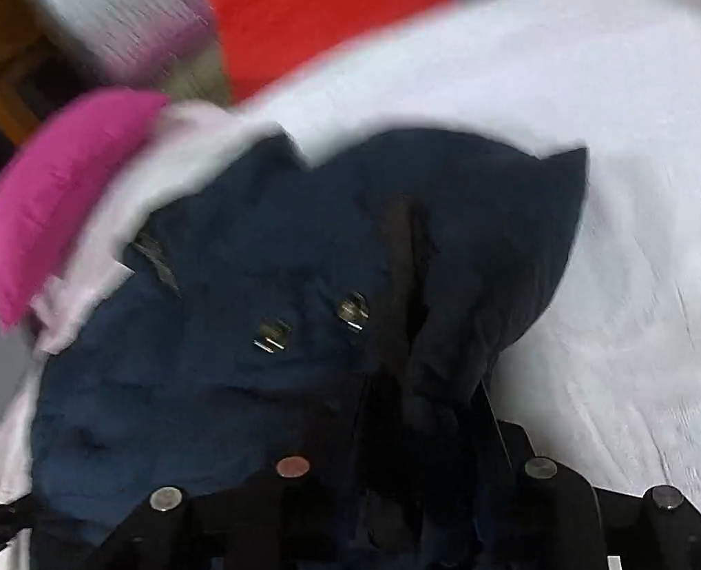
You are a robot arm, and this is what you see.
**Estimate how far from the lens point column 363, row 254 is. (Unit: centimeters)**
19.4 cm

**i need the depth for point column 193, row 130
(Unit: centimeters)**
53.6 cm

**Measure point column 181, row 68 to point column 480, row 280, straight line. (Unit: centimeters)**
95.5 cm

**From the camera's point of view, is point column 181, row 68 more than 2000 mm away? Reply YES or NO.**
NO

